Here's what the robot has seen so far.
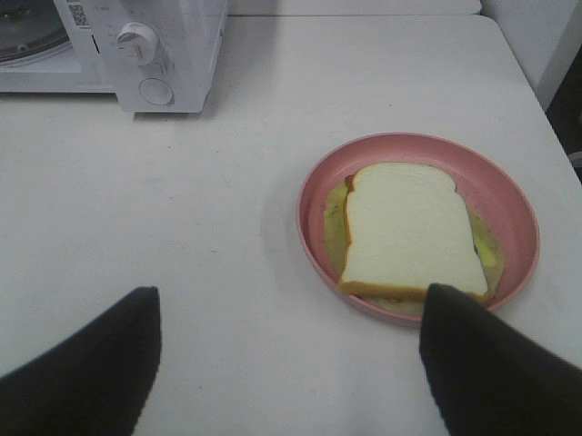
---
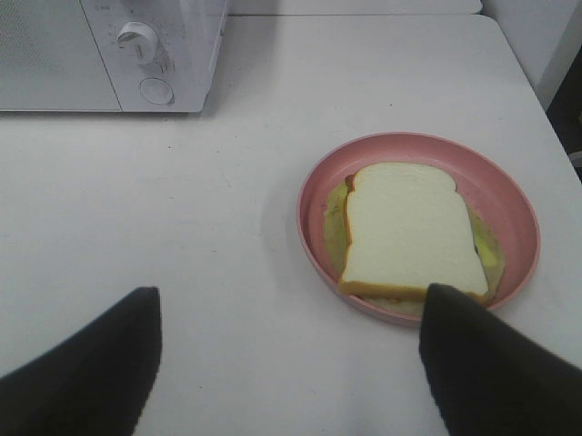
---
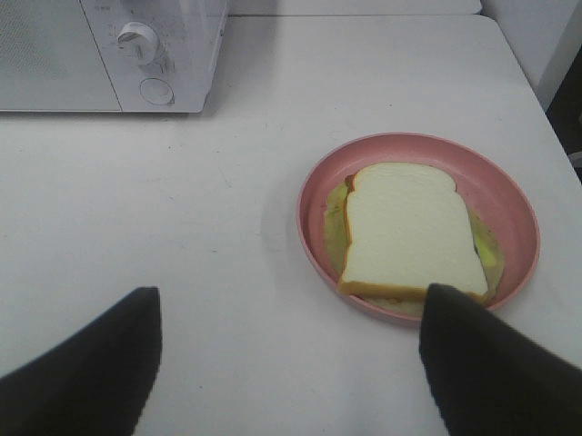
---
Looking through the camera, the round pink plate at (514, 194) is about four hundred eighteen millimetres away.
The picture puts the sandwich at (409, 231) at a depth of three hundred sixty-six millimetres.
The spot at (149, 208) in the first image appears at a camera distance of four hundred fifty-one millimetres.
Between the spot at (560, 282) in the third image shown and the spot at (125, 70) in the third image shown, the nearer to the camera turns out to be the spot at (560, 282) in the third image shown.
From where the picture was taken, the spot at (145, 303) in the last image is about one hundred five millimetres away.
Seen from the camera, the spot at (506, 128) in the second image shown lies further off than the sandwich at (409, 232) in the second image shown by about one hundred forty-eight millimetres.
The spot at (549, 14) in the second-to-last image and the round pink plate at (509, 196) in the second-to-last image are two hundred sixty-four millimetres apart.
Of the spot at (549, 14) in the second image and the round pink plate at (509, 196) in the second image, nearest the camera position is the round pink plate at (509, 196) in the second image.
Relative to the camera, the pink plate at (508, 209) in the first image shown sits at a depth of four hundred nineteen millimetres.
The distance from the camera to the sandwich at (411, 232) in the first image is three hundred sixty-six millimetres.
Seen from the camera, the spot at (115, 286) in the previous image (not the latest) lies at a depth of three hundred ninety-three millimetres.
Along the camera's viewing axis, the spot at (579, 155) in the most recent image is five hundred fifty-nine millimetres out.
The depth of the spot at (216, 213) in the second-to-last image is four hundred forty-three millimetres.
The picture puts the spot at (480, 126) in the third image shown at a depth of five hundred eighteen millimetres.
